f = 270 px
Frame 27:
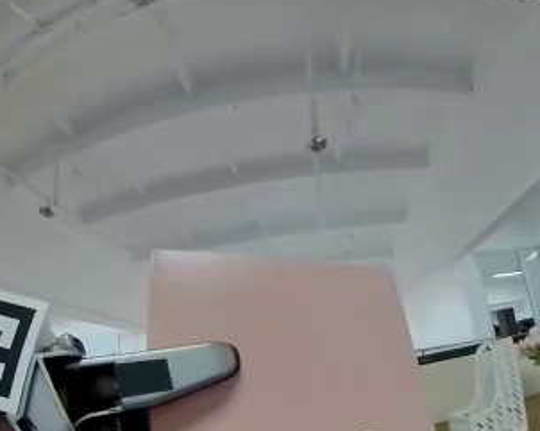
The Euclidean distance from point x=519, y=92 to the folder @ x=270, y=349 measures 2.70 m.
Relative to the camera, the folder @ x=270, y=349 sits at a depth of 0.20 m.
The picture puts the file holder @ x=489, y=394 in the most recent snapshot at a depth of 0.48 m.
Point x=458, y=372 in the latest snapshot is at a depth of 0.77 m.
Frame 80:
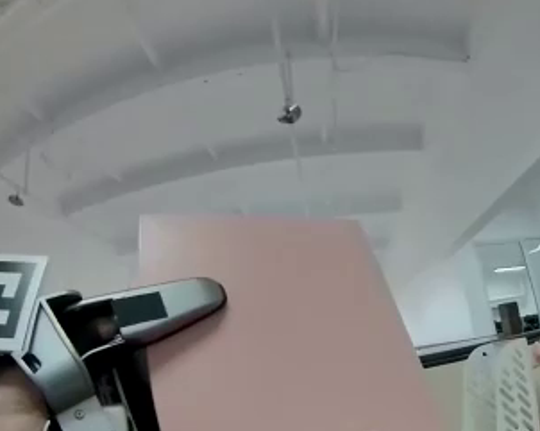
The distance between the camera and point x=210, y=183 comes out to 4.22 m.
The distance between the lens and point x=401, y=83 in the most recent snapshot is 2.71 m.
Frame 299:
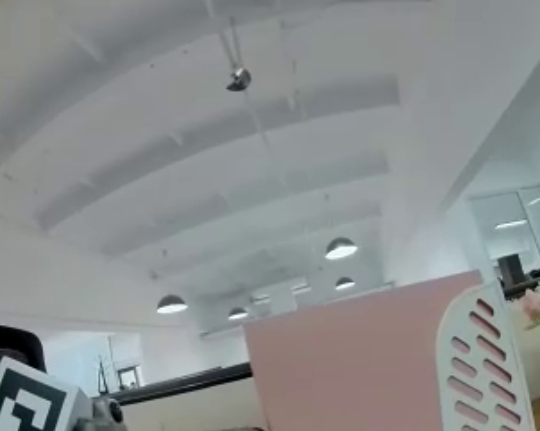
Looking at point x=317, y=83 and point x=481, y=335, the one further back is point x=317, y=83.
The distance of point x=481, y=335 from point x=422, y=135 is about 3.17 m.
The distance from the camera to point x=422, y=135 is 2.78 m.
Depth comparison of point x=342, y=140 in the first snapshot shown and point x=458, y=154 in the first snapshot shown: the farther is point x=342, y=140 in the first snapshot shown.
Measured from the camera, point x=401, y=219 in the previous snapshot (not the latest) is 4.54 m away.
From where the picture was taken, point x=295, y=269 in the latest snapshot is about 6.86 m away.
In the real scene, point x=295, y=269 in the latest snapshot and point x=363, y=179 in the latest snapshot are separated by 3.22 m, point to point.
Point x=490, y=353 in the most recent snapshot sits 0.17 m from the camera.
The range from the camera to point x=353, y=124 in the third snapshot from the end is 3.25 m.
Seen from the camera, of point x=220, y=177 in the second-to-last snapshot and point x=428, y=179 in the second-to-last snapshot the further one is point x=220, y=177 in the second-to-last snapshot.
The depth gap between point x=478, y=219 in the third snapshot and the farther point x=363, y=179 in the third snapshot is 1.51 m.
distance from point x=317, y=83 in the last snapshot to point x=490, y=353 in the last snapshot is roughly 3.38 m
